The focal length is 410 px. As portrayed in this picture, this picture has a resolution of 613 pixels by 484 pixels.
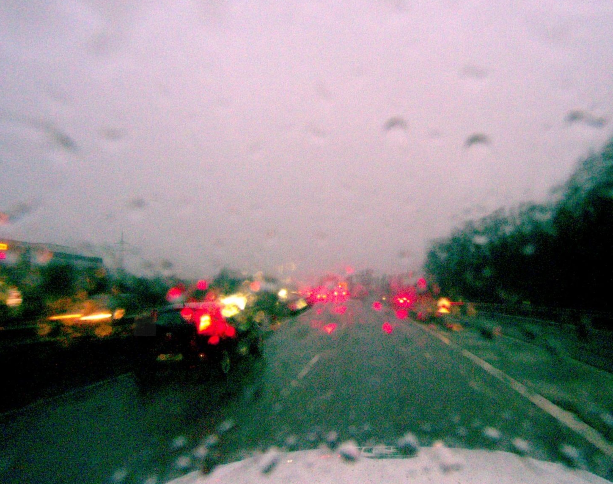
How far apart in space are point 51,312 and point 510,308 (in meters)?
29.6

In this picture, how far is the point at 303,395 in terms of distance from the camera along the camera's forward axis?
240 inches

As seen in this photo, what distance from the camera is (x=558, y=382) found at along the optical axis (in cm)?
576

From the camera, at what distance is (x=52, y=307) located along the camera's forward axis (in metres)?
28.1

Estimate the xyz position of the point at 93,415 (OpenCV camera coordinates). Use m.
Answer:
(-2.96, 2.43, 6.16)

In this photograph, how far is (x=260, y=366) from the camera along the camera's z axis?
8.91 metres

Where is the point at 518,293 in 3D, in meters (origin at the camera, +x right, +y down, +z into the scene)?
(14.98, 3.47, 26.80)

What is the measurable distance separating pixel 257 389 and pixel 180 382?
45.0 inches

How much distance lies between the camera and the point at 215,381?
24.0 ft

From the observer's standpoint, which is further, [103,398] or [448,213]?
[448,213]

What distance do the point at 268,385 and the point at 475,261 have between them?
15692 millimetres

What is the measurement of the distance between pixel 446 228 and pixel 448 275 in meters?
2.34

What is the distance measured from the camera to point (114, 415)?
608cm

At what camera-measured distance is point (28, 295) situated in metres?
26.8

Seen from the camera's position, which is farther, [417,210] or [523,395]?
[417,210]

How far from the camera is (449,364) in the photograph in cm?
1931

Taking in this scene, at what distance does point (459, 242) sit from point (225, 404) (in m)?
16.9

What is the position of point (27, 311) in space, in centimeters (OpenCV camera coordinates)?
(-1580, 411, 2662)

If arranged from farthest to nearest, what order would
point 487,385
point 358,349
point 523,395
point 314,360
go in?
point 358,349 → point 314,360 → point 487,385 → point 523,395

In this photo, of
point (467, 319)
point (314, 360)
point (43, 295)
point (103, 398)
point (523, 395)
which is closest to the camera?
point (523, 395)

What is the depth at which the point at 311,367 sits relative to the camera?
27.8 feet

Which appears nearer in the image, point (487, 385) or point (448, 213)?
point (487, 385)

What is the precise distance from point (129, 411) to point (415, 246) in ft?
55.2
